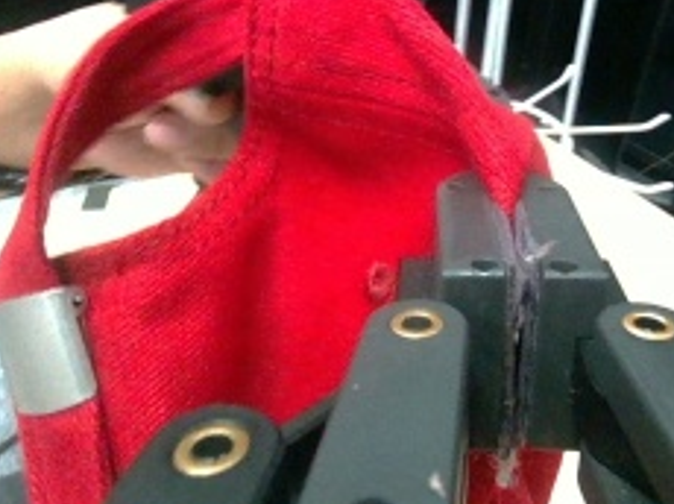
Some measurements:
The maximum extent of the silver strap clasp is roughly 2.0 cm.
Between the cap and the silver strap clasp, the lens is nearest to the silver strap clasp.
